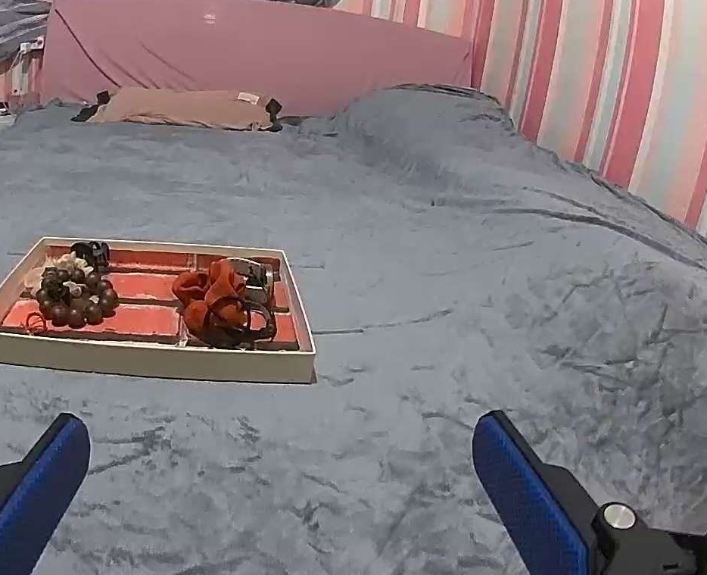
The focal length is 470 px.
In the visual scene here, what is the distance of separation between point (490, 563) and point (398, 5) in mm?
2277

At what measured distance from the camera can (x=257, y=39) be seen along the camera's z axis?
1793 millimetres

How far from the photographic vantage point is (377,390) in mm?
441

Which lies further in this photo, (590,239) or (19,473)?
(590,239)

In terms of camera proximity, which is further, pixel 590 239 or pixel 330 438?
pixel 590 239

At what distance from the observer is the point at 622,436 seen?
417mm

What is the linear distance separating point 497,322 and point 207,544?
446mm

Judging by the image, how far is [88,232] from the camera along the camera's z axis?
62.8 cm

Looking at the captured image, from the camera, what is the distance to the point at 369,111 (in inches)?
67.42

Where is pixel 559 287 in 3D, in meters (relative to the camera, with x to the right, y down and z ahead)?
(0.298, 0.000, 0.629)

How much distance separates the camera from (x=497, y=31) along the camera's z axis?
6.147ft

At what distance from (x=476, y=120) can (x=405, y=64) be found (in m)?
0.519

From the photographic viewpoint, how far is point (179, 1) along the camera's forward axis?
5.417ft

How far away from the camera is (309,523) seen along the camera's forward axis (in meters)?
0.294

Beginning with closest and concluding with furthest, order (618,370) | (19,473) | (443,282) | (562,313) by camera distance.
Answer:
1. (19,473)
2. (618,370)
3. (562,313)
4. (443,282)

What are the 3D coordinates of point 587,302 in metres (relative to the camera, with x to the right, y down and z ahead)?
(0.325, 0.020, 0.589)

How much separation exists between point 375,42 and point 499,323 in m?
1.761

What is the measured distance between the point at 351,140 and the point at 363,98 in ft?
0.975

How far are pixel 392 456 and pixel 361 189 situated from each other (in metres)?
0.824

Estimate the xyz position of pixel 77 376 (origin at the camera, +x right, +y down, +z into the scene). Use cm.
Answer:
(-23.8, 8.0, 35.3)

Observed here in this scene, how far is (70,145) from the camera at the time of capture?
1.068m

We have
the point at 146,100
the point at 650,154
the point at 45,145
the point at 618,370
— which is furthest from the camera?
the point at 146,100

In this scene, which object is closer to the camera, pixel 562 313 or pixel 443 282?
pixel 562 313
